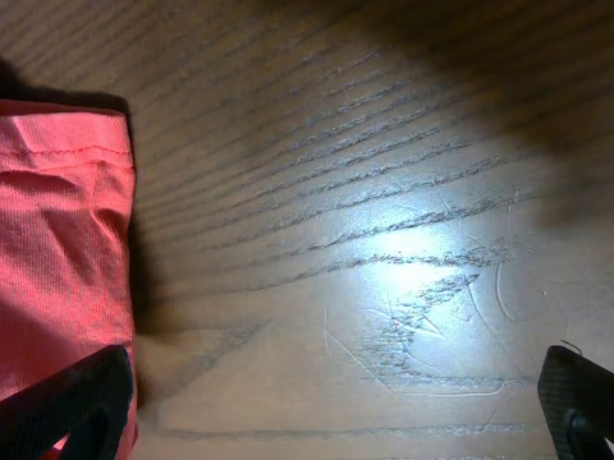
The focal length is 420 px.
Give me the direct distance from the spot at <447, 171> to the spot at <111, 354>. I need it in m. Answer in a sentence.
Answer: Taking depth into account, the spot at <447, 171> and the spot at <111, 354> are 0.096 m apart.
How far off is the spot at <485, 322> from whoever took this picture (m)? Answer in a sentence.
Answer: The camera sees the spot at <485, 322> at a depth of 0.135 m.
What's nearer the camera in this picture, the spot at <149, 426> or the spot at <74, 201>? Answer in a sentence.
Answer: In the depth comparison of the spot at <149, 426> and the spot at <74, 201>, the closer one is the spot at <74, 201>.
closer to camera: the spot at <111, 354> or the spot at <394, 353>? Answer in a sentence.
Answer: Looking at the spot at <111, 354> and the spot at <394, 353>, the camera sits closer to the spot at <111, 354>.
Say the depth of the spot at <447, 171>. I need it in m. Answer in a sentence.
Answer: The distance from the camera to the spot at <447, 171> is 0.116 m.
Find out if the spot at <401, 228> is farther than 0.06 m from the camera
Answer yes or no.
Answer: Yes
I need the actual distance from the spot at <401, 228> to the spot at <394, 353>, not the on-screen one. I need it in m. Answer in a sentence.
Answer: The estimated distance from the spot at <394, 353> to the spot at <401, 228> is 0.052 m.
